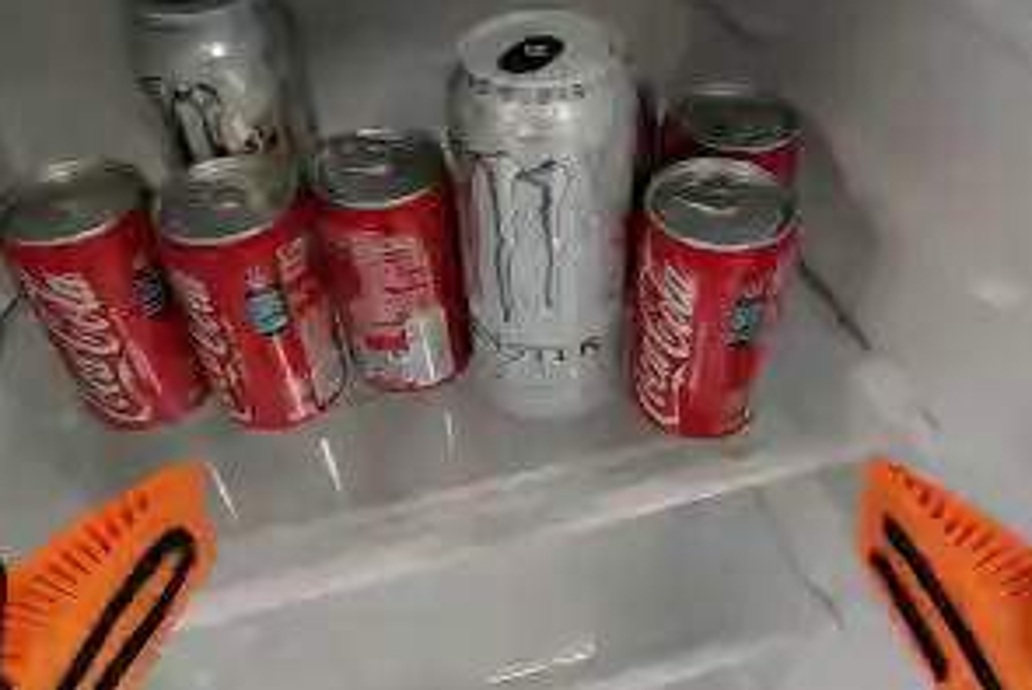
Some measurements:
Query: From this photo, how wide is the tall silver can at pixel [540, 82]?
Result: Around 60 millimeters.
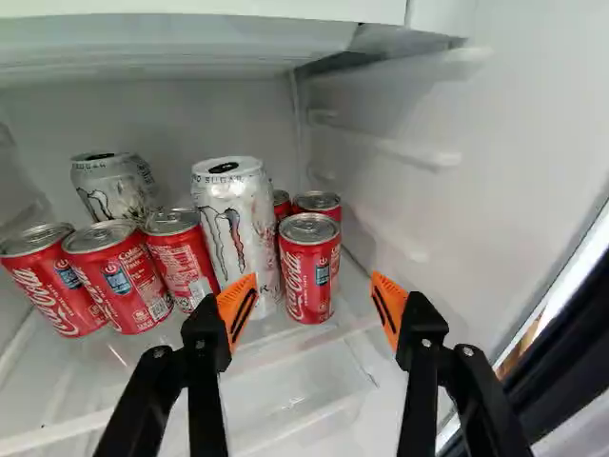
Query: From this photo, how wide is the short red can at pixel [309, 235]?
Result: Around 50 millimeters.
